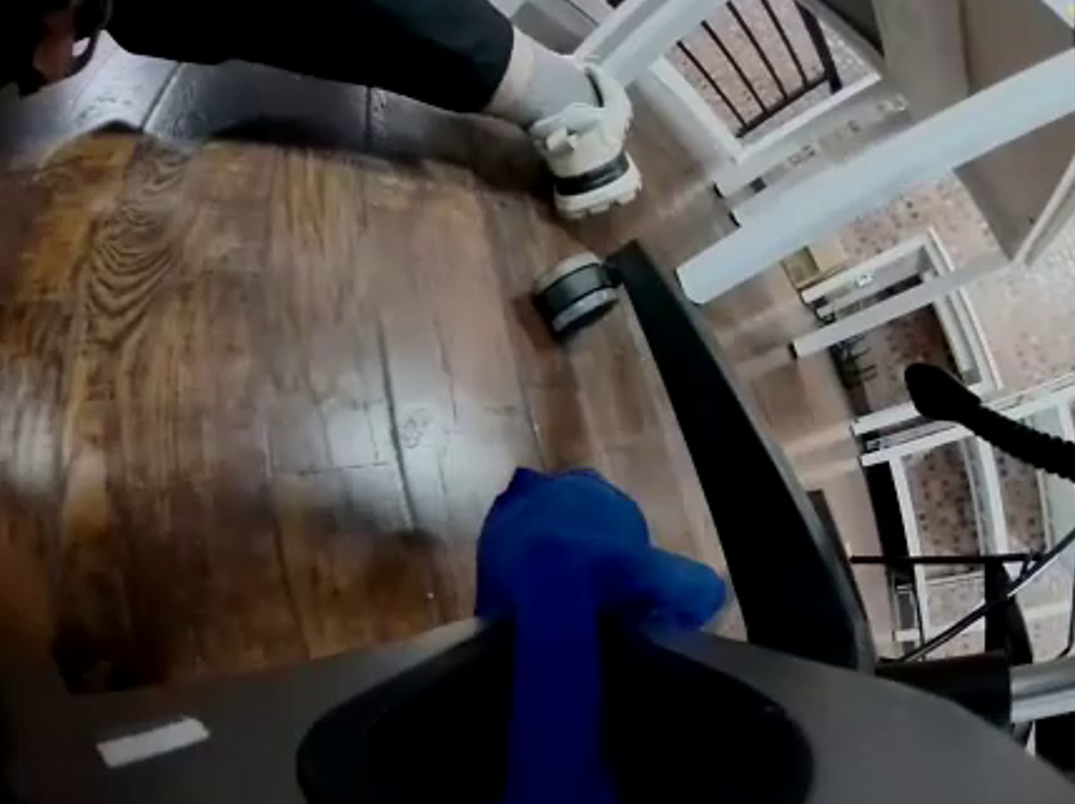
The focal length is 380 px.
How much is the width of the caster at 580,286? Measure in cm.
6.1 cm
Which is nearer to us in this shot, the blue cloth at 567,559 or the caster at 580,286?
the blue cloth
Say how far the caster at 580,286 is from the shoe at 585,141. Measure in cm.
16.6 cm
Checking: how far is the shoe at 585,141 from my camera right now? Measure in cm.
30.5 cm
